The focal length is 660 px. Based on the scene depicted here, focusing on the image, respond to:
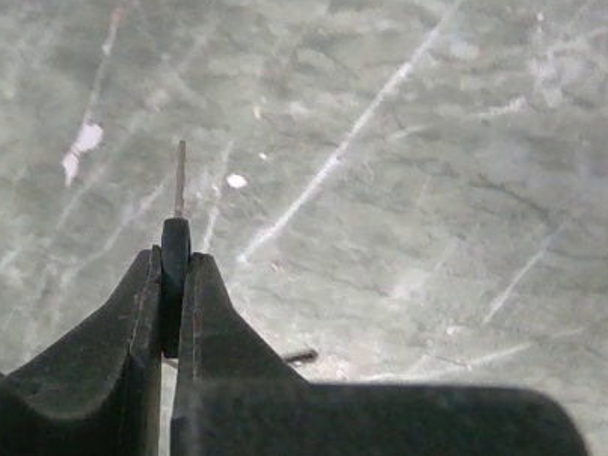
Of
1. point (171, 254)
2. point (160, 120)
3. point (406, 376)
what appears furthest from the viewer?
point (160, 120)

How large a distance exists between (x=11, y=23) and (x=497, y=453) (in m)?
0.340

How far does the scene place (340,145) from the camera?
0.826 ft

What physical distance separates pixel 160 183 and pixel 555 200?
0.153 m

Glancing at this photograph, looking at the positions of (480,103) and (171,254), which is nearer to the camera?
(171,254)

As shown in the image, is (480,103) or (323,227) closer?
(480,103)

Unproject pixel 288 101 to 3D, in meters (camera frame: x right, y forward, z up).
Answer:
(-0.007, 0.259, 0.050)

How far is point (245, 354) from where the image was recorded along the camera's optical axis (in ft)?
0.287

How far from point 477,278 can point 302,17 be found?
0.385 feet

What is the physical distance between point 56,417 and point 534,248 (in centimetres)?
20.9

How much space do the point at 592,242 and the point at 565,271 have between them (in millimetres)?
12

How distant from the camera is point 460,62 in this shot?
23.6cm

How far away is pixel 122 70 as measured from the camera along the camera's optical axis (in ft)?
0.942

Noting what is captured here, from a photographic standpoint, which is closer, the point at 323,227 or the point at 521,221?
the point at 521,221

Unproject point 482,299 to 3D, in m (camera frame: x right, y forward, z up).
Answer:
(0.059, 0.235, -0.024)

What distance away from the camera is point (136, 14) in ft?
0.932

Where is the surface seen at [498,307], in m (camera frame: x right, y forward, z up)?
(0.064, 0.234, -0.026)

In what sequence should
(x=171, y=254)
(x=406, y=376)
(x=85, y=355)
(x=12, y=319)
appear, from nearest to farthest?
(x=85, y=355) < (x=171, y=254) < (x=406, y=376) < (x=12, y=319)

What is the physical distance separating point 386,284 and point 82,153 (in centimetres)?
15.2

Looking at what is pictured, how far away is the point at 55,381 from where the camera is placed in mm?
74

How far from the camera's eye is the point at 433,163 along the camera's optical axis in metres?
0.240

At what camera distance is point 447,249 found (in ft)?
0.784

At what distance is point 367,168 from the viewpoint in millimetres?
249
